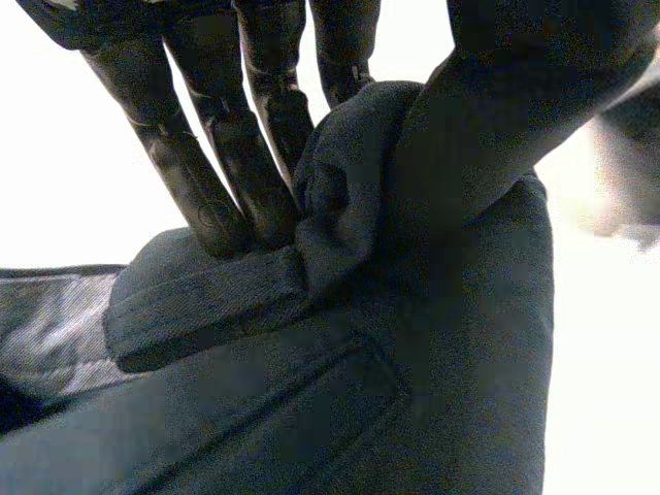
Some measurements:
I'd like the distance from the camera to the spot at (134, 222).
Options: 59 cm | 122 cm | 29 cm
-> 59 cm
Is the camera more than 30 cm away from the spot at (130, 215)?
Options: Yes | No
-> Yes
